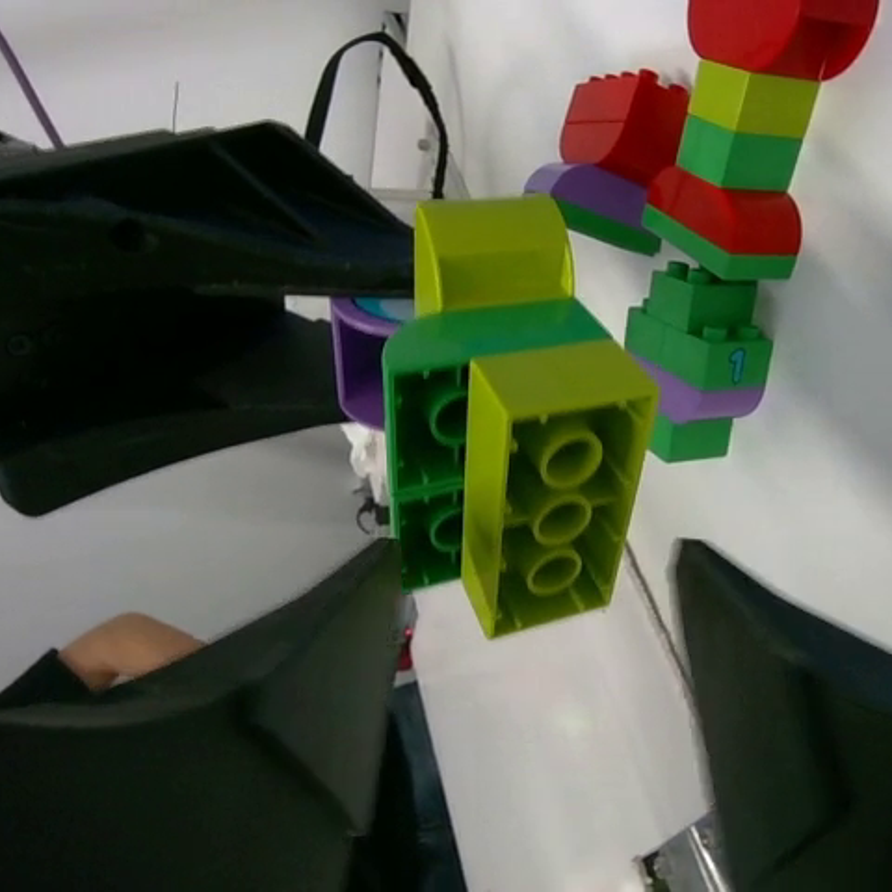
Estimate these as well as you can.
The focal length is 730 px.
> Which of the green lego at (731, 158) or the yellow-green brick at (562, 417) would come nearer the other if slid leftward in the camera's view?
the green lego
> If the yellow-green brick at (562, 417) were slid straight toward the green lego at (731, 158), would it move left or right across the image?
right
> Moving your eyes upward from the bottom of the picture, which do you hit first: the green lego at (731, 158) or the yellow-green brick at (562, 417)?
the yellow-green brick
